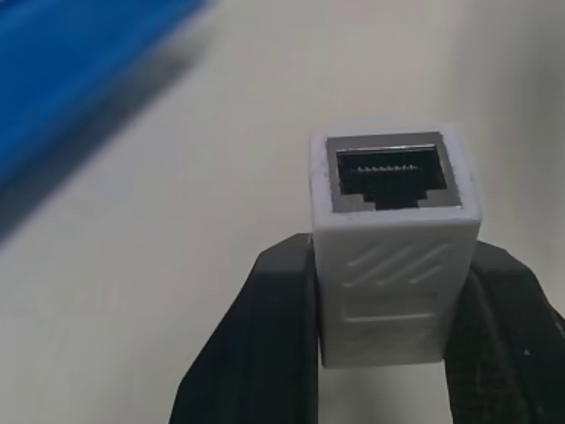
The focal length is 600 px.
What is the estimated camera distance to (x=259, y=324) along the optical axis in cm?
7.2

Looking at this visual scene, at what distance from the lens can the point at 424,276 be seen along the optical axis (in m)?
0.078

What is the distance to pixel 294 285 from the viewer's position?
0.258 ft

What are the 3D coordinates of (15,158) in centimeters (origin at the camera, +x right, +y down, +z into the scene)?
(-6.2, -1.3, 14.4)

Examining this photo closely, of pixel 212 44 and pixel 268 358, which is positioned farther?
pixel 212 44

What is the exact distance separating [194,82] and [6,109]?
70 millimetres

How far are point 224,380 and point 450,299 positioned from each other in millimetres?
33

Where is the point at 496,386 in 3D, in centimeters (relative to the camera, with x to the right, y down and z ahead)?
(2.4, 2.0, 6.6)

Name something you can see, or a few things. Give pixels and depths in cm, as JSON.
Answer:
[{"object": "white coupler", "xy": [394, 241], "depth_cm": 7.4}]

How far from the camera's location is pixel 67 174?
6.78 inches

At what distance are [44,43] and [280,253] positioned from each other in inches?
3.81

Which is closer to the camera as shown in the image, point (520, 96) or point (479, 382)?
point (479, 382)

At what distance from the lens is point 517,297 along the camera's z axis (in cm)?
7.2

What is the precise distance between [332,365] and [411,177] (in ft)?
0.109

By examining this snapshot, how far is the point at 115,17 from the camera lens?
16.3 cm

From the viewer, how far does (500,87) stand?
204mm

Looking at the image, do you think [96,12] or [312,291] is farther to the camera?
[96,12]

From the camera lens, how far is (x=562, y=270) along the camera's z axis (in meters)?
0.150
